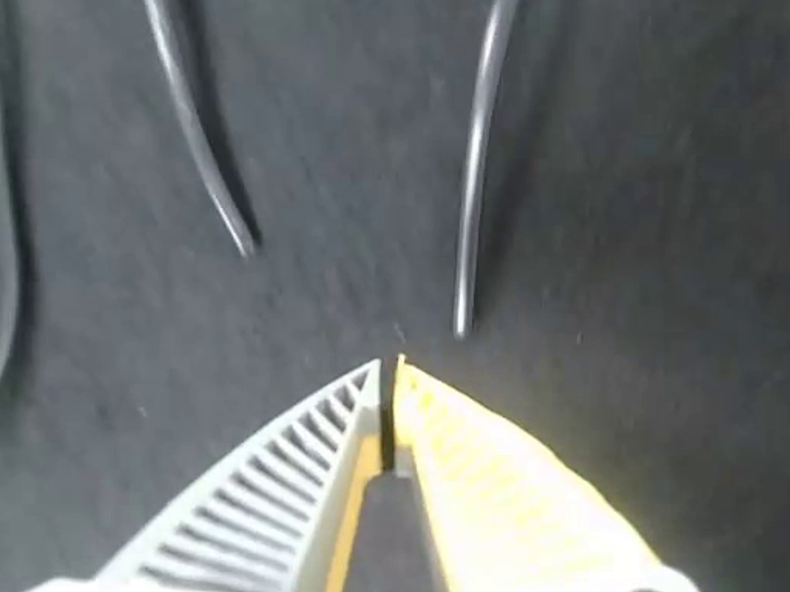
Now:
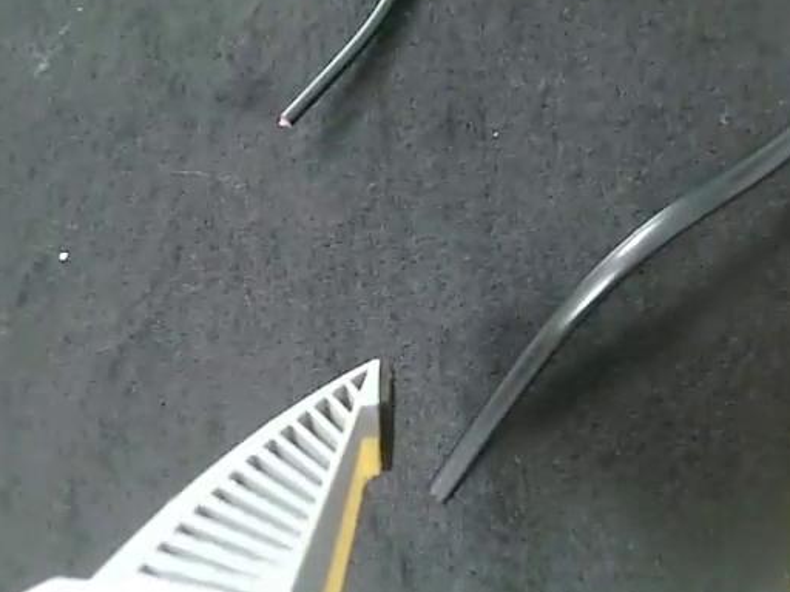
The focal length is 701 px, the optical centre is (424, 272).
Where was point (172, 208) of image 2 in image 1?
out of view
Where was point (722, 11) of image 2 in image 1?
[280, 270]
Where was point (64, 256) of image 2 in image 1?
out of view
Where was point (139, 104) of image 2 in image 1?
out of view
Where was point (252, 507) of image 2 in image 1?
on the gripper
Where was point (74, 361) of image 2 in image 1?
out of view
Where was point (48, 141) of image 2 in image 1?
out of view
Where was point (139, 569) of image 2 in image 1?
on the gripper
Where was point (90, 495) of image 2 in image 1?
out of view
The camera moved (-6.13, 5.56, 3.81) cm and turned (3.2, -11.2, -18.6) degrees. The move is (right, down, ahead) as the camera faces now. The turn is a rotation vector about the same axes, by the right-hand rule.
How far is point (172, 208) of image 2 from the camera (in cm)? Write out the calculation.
In image 1: out of view, so can't triangulate
Estimated depth ≈ 17.0 cm
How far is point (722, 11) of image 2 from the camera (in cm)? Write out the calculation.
In image 1: (280, 270)
Lens distortion: small
Corrected for the turn = (280, 270) rotated by (-3.2, 11.2, 18.6) degrees = (418, 285)
Parallax in x = 418 − 722 = -304 px
Pixels from centre = 418 − 424 = -6 px
Depth = (focal length × move right − pixels from centre × move ahead) / parallax = (701 × (-6.13) − (-6) × 3.81) / (-304) = (-4297.13 − (-22.86)) / (-304) = -4274.27 / (-304) = 14.1 cm
